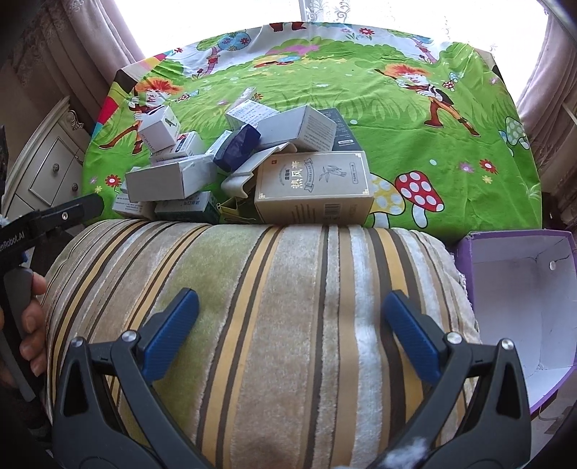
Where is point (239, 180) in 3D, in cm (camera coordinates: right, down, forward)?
(-4.5, -3.7, 18.2)

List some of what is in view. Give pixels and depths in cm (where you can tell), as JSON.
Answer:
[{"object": "beige tea box", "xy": [314, 187], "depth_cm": 17.3}, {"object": "dark blue box", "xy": [236, 146], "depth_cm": 20.8}, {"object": "open purple box", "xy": [519, 310]}]

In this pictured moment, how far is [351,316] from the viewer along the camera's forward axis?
98mm

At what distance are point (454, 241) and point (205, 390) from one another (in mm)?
254

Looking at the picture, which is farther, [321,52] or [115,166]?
[321,52]

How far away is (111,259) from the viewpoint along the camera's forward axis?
14.3 cm

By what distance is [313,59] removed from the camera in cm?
41.2

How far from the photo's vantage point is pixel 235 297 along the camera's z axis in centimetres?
11.0

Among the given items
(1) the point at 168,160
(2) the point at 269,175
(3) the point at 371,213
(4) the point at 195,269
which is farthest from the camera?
(1) the point at 168,160

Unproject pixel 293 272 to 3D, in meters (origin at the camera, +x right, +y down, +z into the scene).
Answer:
(0.001, 0.027, 0.121)

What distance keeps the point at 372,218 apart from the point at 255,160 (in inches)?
4.90

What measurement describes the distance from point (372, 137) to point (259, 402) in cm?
29.3

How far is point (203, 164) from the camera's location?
0.688 feet

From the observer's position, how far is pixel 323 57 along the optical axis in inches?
16.15

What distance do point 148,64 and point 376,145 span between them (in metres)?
0.62

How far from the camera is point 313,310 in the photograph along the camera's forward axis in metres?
0.10

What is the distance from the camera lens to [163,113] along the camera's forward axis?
21.7cm

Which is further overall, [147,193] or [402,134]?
[402,134]
